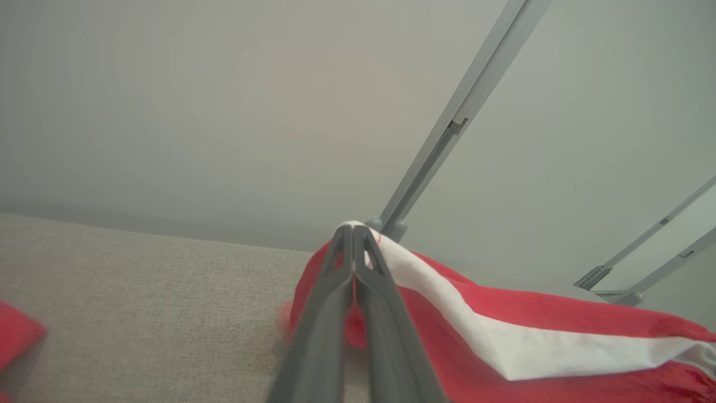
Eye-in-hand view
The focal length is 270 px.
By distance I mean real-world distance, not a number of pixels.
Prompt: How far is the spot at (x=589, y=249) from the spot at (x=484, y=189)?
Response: 57.0 cm

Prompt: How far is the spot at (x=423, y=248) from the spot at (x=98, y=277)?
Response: 63.3 cm

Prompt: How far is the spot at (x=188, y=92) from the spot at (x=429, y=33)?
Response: 33.4 cm

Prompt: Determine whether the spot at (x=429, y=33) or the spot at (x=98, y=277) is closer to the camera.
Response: the spot at (x=98, y=277)

